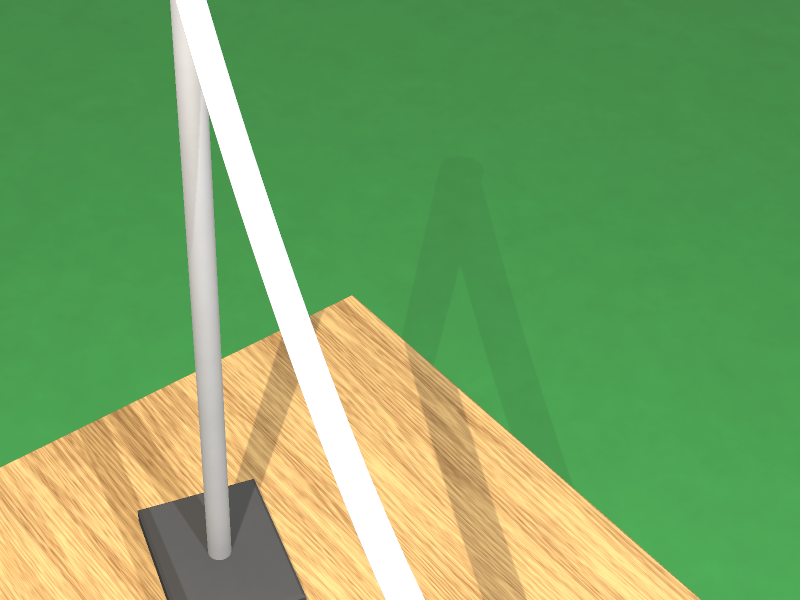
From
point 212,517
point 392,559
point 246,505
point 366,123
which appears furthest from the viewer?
point 366,123

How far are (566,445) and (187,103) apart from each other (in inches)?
57.75

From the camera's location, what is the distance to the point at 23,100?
2684 millimetres

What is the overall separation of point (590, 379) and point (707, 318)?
0.252m

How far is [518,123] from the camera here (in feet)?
8.856

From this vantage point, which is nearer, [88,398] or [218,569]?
[218,569]

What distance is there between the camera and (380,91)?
2760 mm

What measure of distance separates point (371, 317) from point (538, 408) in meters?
1.050

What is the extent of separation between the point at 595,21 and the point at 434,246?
0.835 m

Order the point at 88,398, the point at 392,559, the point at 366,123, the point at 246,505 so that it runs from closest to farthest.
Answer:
the point at 392,559
the point at 246,505
the point at 88,398
the point at 366,123

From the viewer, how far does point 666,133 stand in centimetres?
269.6

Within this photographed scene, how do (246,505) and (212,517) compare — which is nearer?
(212,517)

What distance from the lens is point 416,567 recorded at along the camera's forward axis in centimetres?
94.4

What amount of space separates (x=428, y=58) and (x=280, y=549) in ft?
6.673

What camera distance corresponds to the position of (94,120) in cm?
264.5

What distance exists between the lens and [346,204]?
249.0cm

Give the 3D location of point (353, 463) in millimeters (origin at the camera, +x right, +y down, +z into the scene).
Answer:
(-19, 65, 575)

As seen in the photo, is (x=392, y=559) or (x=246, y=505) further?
(x=246, y=505)

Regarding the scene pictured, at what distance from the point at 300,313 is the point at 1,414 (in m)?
1.577

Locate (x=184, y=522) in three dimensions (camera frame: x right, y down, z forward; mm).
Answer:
(-141, 146, 944)

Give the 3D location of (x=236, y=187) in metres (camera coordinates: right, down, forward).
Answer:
(-0.071, -0.049, 0.628)

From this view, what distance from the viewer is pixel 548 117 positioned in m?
2.719

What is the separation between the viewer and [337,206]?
2484 mm
